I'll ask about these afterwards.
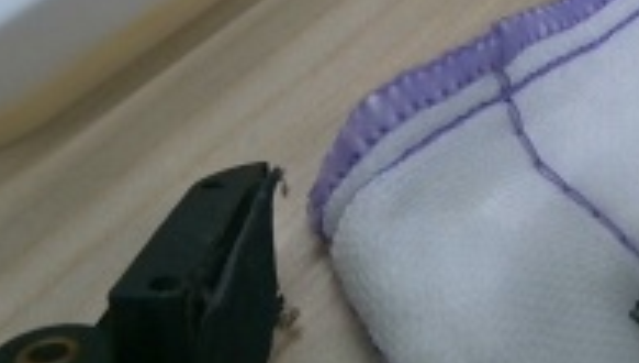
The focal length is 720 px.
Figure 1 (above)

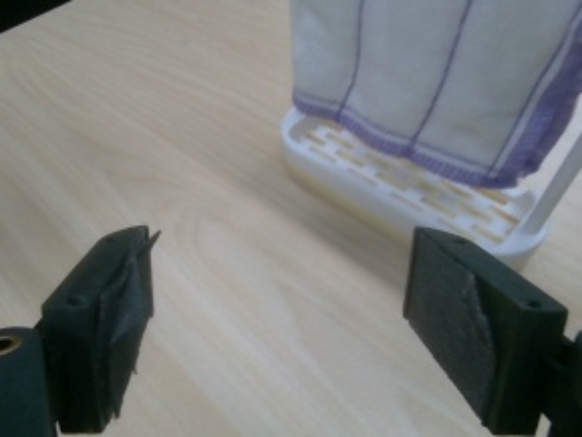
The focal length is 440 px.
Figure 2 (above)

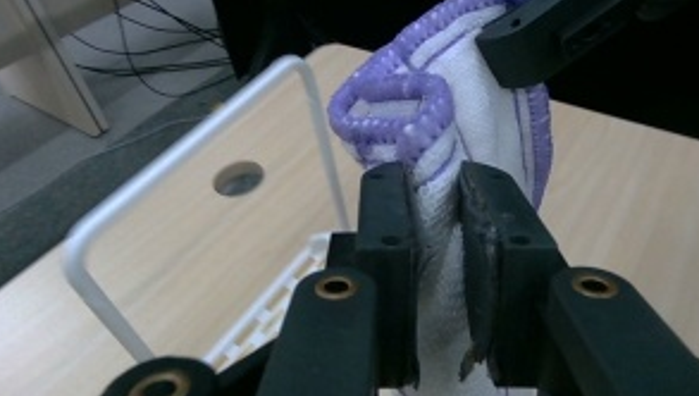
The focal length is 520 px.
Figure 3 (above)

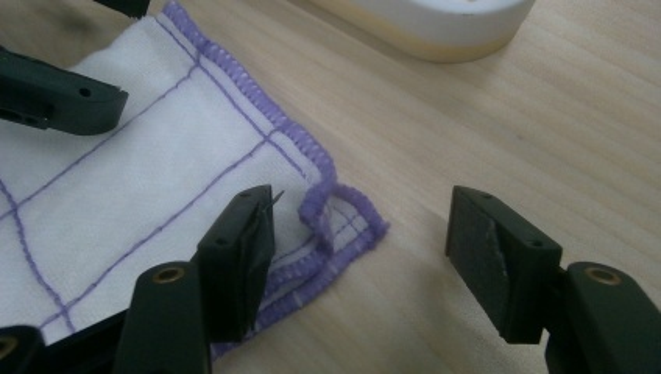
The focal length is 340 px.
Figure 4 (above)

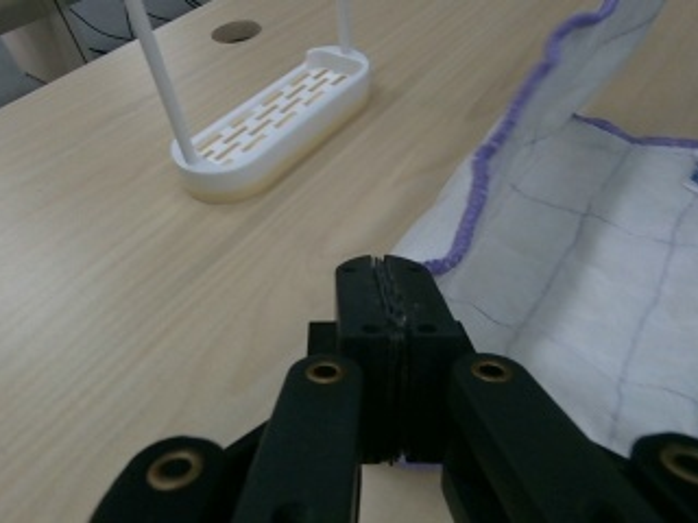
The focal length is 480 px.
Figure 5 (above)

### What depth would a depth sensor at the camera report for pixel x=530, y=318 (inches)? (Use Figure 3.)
2.6

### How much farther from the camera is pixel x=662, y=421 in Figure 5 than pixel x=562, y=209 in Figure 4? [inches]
3.0

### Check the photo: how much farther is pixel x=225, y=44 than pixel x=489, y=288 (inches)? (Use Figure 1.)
1.4

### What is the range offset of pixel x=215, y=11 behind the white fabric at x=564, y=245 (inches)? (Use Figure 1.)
1.9

